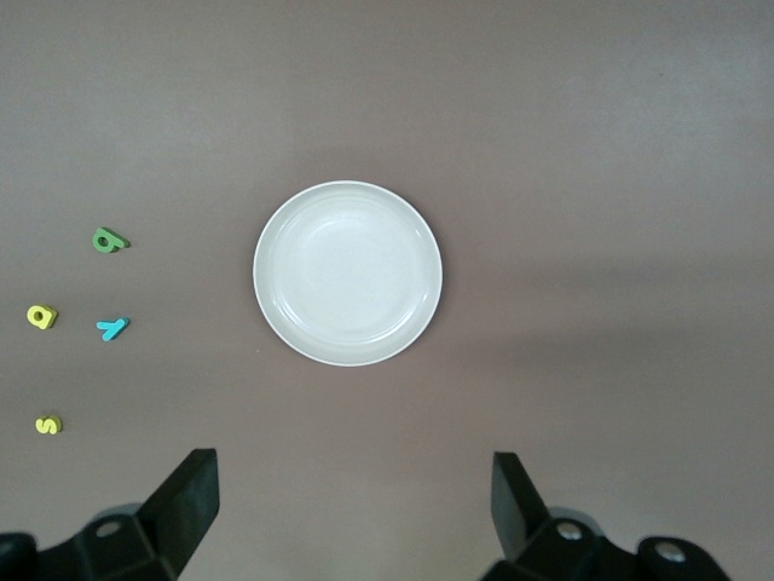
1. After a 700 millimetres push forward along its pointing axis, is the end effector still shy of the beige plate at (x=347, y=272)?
no
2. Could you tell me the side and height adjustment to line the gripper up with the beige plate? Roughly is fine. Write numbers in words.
thirty-two millimetres to the left; forty millimetres up
